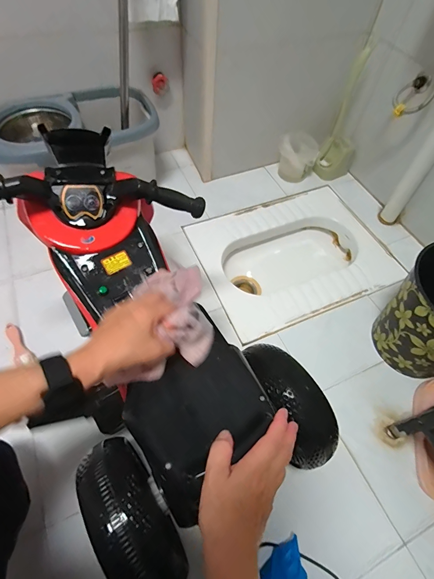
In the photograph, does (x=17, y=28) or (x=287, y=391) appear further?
(x=17, y=28)

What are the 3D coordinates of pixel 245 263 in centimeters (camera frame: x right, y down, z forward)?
(9.6, -8.7, 105.0)

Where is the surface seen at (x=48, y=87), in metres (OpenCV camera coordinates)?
(-0.560, -0.672, 1.031)

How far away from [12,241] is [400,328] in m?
1.03

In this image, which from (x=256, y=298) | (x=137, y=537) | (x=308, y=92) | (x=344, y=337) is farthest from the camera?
(x=308, y=92)

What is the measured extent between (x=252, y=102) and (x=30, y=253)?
811mm

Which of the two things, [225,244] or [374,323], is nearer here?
[374,323]

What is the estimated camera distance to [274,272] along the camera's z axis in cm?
106.3

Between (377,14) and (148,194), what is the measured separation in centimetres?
89.4

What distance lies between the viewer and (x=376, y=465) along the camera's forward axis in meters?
0.66

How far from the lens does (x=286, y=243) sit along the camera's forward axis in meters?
1.07

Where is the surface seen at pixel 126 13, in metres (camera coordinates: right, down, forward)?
(-0.204, -0.623, 0.701)

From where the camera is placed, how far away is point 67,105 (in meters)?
0.88

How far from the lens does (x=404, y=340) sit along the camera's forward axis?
0.67m

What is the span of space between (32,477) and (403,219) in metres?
1.22

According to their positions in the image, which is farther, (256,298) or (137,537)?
(256,298)

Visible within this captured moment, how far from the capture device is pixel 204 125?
1.00m

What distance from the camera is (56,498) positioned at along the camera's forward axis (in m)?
0.60

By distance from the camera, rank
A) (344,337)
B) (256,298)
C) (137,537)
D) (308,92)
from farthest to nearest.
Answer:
1. (308,92)
2. (256,298)
3. (344,337)
4. (137,537)

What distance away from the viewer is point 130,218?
492 millimetres

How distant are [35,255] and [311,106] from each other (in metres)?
0.98

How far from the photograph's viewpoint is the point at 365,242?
965 millimetres

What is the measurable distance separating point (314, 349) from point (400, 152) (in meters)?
0.65
